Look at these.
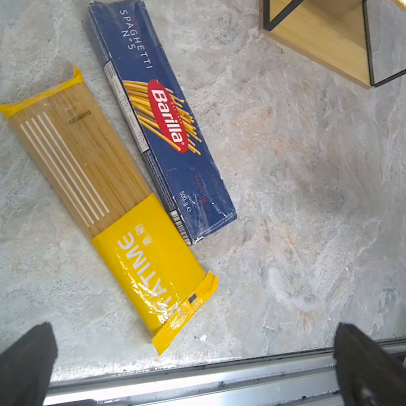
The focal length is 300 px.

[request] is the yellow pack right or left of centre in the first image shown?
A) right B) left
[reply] B
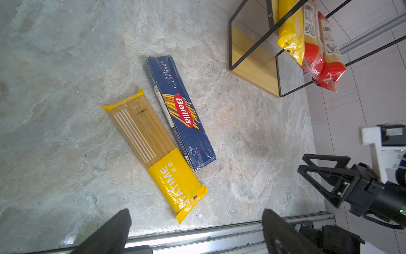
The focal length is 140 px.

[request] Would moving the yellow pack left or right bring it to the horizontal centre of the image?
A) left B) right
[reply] B
